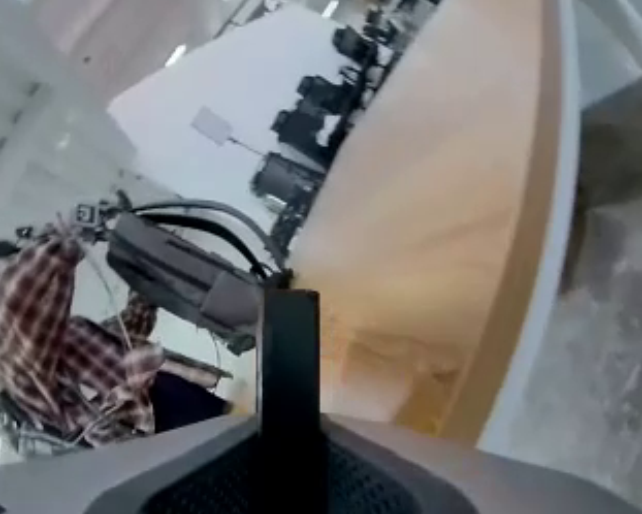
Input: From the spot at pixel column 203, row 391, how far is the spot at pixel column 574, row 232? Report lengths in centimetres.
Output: approx. 133.2cm
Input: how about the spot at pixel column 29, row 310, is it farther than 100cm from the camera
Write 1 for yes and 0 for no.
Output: 0
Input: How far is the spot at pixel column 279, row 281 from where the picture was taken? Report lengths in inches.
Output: approx. 26.1in
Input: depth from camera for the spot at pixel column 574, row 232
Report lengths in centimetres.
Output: approx. 97.7cm
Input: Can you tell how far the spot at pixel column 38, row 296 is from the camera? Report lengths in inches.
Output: approx. 17.2in
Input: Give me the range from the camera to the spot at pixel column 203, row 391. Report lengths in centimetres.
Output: approx. 77.7cm
